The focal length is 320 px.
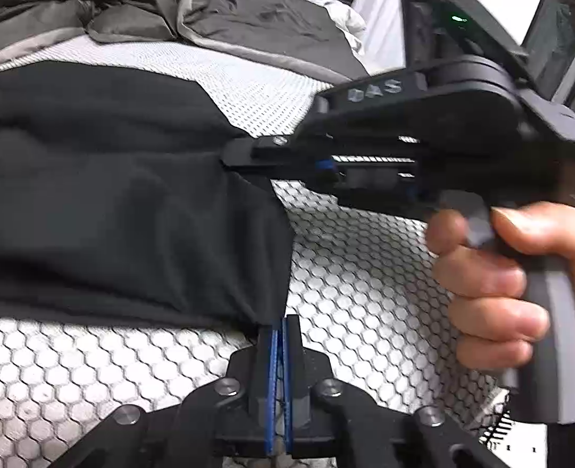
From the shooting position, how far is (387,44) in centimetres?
205.2

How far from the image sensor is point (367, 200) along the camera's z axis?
16.1 cm

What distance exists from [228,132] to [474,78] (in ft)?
0.472

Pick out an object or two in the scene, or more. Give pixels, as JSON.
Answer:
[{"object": "black pants", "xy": [69, 184]}]

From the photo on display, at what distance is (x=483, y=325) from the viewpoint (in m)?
0.109

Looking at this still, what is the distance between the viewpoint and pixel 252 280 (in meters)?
0.140

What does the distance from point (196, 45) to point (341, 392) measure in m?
0.749

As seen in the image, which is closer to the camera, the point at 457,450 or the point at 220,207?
the point at 457,450

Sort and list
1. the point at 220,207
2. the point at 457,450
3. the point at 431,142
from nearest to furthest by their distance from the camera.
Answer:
the point at 457,450 < the point at 431,142 < the point at 220,207

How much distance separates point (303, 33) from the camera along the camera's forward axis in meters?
0.842

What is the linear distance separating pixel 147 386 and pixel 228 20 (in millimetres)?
782

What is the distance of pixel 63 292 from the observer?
0.111 m

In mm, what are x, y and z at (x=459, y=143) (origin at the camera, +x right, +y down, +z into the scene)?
(66, -35, 108)

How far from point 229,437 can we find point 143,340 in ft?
0.235

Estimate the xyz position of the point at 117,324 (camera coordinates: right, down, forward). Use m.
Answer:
(-0.072, 0.038, 0.120)

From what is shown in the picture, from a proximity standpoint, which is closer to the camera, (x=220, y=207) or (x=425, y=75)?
(x=425, y=75)

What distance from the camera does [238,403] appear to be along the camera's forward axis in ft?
0.255

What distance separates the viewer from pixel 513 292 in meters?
0.105
